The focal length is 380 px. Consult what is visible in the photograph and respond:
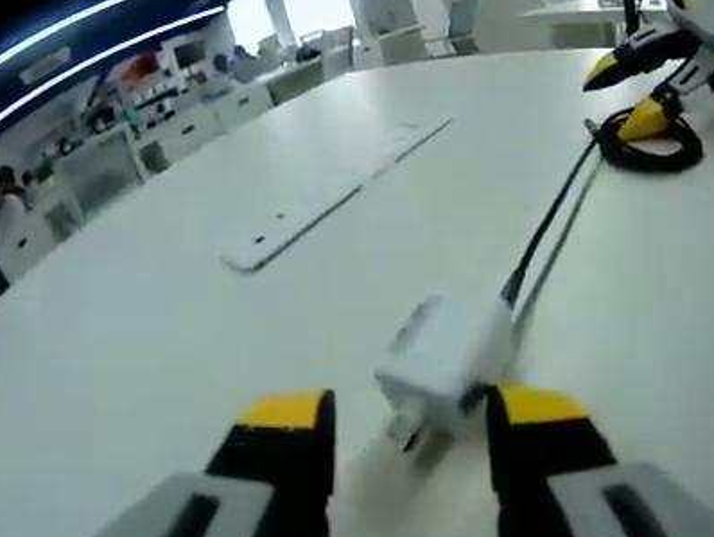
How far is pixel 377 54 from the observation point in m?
2.877

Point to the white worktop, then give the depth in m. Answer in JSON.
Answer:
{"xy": [180, 342], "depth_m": 0.239}

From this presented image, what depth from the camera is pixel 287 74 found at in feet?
7.795

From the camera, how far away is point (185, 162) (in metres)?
0.750

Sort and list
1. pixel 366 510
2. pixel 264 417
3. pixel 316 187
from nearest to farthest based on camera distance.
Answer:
pixel 264 417, pixel 366 510, pixel 316 187

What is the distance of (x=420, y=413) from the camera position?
0.116m

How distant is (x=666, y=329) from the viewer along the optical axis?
124 mm

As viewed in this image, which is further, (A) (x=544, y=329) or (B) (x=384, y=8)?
(B) (x=384, y=8)

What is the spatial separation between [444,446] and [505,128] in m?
0.325

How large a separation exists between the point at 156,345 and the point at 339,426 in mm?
164

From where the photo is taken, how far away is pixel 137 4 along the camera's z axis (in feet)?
12.216

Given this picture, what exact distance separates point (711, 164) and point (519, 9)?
4691 mm

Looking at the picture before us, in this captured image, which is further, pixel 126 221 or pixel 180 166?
pixel 180 166

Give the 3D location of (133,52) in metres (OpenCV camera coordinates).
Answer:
(-3.849, -3.301, 4.689)

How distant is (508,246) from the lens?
209mm

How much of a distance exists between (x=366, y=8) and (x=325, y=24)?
1543 millimetres

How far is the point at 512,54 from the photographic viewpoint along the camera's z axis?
66.0cm

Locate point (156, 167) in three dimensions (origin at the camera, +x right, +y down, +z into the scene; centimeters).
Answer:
(-117.4, -52.9, 191.3)
